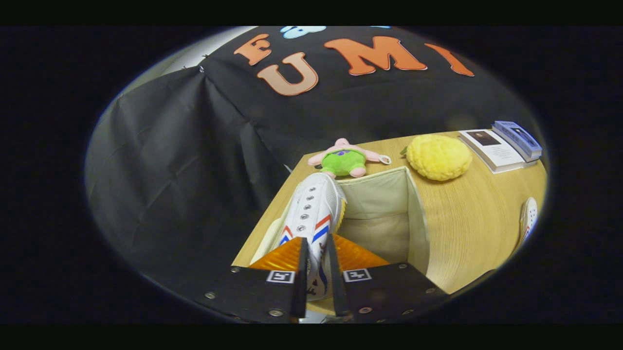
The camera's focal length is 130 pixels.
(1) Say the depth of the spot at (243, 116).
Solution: 602 millimetres
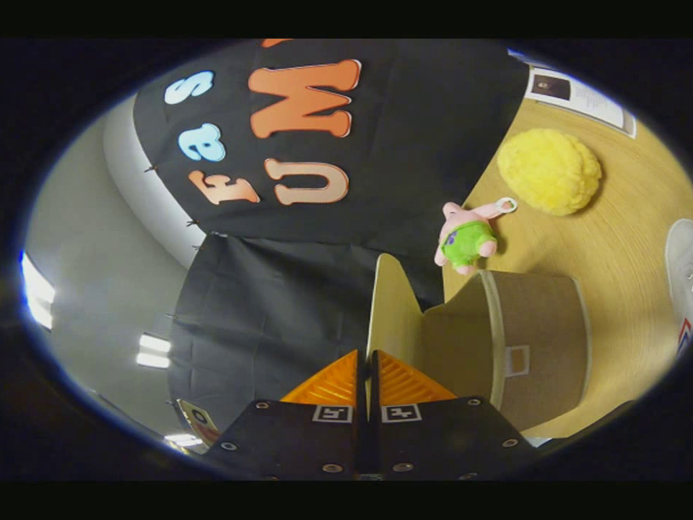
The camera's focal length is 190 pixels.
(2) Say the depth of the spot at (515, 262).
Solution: 256 millimetres
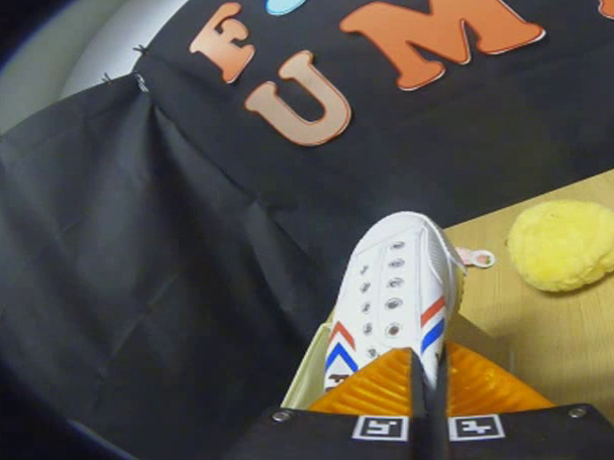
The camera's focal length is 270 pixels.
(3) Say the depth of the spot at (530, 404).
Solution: 56 millimetres
